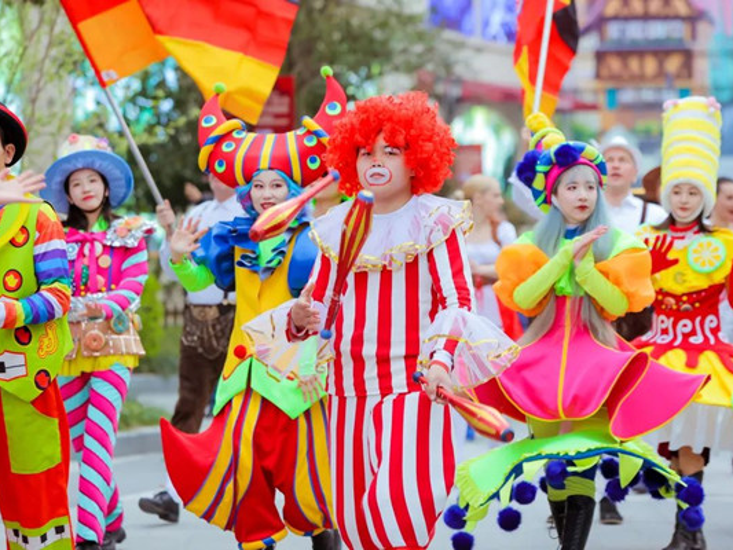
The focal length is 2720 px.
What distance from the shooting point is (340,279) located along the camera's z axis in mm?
10118

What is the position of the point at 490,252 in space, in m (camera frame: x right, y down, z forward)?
(0.92, -0.17, 20.27)

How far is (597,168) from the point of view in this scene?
1246 centimetres

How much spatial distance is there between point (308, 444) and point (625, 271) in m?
1.60

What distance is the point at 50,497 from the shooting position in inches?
415

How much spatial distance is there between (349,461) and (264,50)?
4.55 metres

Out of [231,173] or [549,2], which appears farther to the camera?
[549,2]

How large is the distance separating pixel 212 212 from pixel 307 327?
5.66 metres

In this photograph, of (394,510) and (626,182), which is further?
(626,182)

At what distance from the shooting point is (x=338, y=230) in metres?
10.5

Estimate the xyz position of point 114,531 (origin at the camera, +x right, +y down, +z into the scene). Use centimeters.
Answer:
(-126, 129, 1366)

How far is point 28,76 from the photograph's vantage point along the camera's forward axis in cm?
2226

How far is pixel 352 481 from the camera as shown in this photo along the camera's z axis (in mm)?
10429

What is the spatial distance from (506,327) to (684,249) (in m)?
5.63

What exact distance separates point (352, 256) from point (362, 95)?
30153mm

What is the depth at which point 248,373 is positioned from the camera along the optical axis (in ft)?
38.3

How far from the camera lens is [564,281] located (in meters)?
12.1

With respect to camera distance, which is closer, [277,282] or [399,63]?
[277,282]

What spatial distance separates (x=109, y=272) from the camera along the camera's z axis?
13.0 m

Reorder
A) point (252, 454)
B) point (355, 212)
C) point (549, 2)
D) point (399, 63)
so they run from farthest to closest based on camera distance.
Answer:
point (399, 63), point (549, 2), point (252, 454), point (355, 212)

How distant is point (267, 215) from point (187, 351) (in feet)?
21.7

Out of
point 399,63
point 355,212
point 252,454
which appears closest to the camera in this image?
point 355,212

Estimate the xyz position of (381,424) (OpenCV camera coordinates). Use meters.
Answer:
(0.06, 0.56, 10.31)
